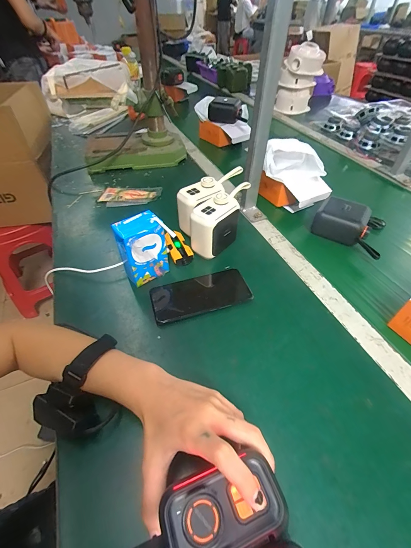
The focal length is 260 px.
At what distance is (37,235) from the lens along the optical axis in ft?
3.876

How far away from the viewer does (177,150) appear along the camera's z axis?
2.577 ft

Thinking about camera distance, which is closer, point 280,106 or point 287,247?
point 287,247

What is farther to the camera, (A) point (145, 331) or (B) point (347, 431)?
(A) point (145, 331)

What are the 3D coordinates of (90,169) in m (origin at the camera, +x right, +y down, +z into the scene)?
(-0.319, -0.291, 0.728)

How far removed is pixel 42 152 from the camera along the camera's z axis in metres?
0.978

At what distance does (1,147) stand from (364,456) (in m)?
1.236

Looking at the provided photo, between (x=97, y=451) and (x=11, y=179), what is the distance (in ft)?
3.574

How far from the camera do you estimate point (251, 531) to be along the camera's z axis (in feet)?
0.571

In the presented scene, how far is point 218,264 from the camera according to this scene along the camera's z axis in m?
0.476

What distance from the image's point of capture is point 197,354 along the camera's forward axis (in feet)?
1.176

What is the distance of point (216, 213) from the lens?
0.437 metres

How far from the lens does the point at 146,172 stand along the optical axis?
0.763m

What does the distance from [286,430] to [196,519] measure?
160 mm

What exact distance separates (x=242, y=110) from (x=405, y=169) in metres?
0.500

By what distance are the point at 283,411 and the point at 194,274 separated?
249mm

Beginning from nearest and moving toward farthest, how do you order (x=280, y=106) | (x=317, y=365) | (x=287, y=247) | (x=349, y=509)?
(x=349, y=509)
(x=317, y=365)
(x=287, y=247)
(x=280, y=106)

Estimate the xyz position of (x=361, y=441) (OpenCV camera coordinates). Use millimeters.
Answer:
(172, 185, 288)

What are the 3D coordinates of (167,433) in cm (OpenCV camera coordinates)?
(-3.4, 14.0, 23.0)

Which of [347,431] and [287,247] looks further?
[287,247]

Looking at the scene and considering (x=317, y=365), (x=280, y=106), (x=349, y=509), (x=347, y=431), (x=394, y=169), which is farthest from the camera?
(x=280, y=106)

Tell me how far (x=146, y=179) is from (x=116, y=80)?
10.43 inches

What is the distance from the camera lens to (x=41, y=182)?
1023mm
